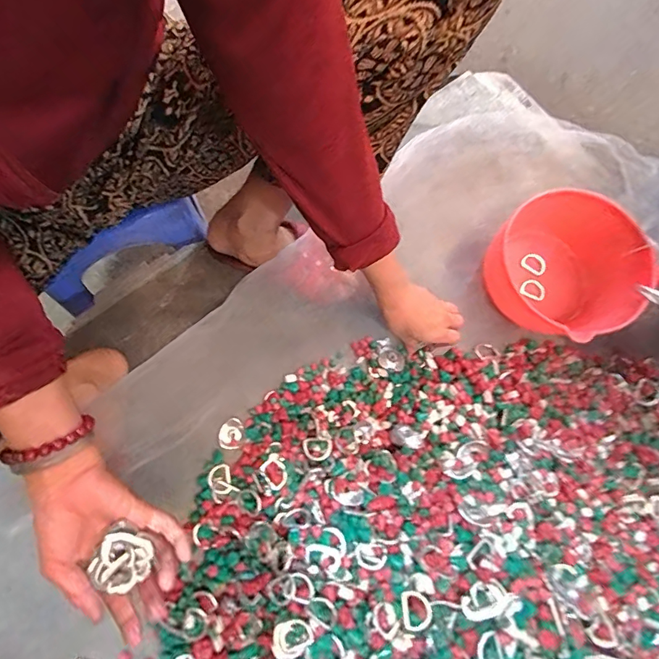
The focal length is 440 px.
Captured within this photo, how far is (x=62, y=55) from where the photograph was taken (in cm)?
19.5

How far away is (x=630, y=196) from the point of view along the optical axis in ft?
2.219

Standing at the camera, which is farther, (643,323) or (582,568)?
(643,323)

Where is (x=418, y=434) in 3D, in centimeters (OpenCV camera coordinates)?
(10.5, 12.3, 56.0)

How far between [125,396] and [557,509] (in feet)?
1.637

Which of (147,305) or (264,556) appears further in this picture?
(147,305)

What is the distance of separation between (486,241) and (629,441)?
317 millimetres

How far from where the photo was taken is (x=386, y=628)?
48.1cm

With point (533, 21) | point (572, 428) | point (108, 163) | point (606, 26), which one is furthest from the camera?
point (606, 26)

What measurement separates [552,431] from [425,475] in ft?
0.553

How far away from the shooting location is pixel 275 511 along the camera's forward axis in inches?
21.57

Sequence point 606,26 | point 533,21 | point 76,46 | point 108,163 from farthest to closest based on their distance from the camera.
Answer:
point 606,26 → point 533,21 → point 108,163 → point 76,46

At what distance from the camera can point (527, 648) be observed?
476mm

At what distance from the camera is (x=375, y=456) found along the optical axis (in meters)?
0.542

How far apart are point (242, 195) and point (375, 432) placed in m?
0.336

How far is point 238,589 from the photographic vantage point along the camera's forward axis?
52.8 cm

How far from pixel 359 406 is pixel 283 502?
0.481ft

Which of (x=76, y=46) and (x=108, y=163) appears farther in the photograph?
(x=108, y=163)

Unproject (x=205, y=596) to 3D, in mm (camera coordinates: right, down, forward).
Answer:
(-141, 296, 525)

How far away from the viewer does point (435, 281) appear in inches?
24.87

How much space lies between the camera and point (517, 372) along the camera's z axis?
23.88 inches

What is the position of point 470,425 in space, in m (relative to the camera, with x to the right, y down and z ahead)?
(0.168, 0.113, 0.563)

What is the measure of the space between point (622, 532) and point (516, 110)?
0.616 m
